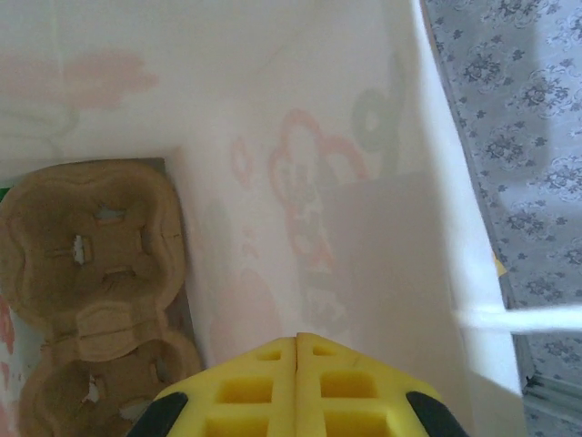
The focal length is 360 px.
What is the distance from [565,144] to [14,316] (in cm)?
59.1

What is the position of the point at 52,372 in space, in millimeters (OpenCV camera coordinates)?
(-149, 95, 218)

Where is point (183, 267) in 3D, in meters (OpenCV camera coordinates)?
(-0.074, 0.033, 0.241)

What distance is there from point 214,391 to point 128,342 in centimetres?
19.1

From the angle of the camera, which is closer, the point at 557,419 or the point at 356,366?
the point at 356,366

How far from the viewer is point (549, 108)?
44.3cm

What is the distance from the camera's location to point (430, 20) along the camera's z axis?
20.01 inches

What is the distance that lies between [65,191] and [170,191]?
0.06 metres

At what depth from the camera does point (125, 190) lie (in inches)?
9.50

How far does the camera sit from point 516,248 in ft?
1.82

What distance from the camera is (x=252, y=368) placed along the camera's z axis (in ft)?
0.24

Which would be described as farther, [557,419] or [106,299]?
[557,419]

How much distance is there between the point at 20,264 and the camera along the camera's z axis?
0.702 ft

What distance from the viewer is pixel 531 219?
518 millimetres

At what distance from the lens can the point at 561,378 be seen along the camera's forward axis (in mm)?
590

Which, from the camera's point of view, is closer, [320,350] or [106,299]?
[320,350]

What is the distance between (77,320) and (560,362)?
0.70m

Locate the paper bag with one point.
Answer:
(365, 186)
